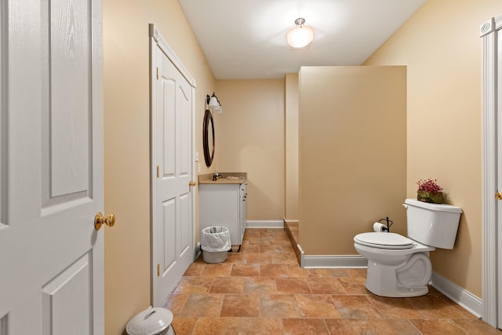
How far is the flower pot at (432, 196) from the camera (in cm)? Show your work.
Endpoints: (416, 196), (443, 198)
Actual size: about 22.5 cm
Apparent size = sqrt((443 - 416)^2 + (198 - 196)^2) = 27 px
Focal length: about 270 px
Depth = focal length * actual size / apparent size = 270 * 22.5 / 27 = 225.0 cm
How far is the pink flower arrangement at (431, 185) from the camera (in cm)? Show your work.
Endpoints: (416, 184), (442, 188)
Actual size: about 21.8 cm
Apparent size = sqrt((442 - 416)^2 + (188 - 184)^2) = 26 px
Depth = focal length * actual size / apparent size = 270 * 21.8 / 26 = 226.4 cm
